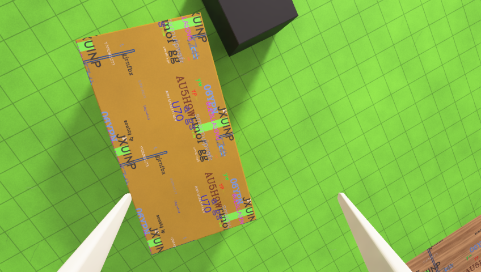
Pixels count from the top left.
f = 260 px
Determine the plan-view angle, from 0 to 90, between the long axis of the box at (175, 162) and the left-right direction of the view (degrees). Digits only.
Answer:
75
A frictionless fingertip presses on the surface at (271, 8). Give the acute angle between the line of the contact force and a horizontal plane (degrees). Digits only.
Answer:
90
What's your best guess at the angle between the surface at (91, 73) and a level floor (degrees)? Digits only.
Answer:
2
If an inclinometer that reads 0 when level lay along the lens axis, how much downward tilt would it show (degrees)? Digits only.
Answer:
77
